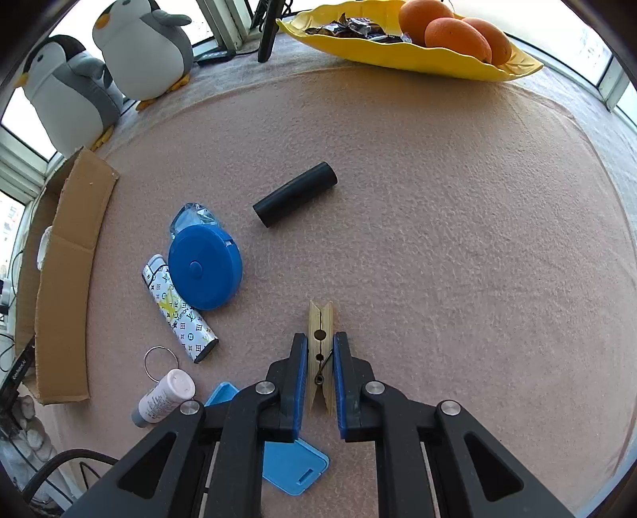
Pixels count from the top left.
nearer to lens (the point at (335, 457) / the point at (147, 229)):
The point at (335, 457)
farther object (the point at (270, 417) | the point at (313, 401)):
The point at (313, 401)
viewer distance to the point at (366, 238):
5 inches
lens-to-point at (203, 368) distance:
5 inches
estimated depth of the point at (364, 270):
5 inches
est. distance the point at (364, 270) to the point at (313, 401):
3 inches
direct distance the point at (366, 238)–the point at (147, 229):
7 inches
